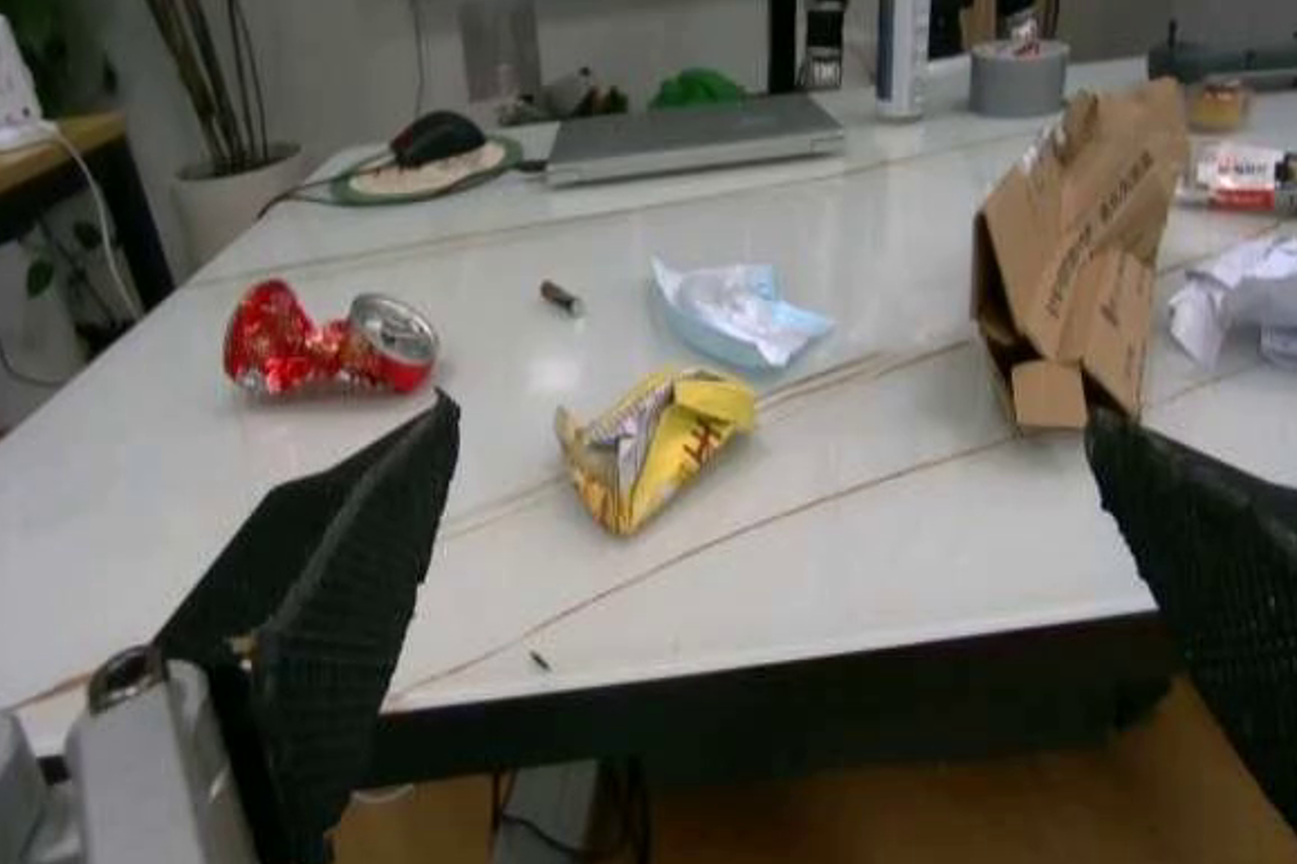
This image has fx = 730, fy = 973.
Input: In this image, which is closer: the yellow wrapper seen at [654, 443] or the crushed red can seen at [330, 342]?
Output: the yellow wrapper
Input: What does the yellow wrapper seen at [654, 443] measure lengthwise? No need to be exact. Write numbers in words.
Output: ten centimetres
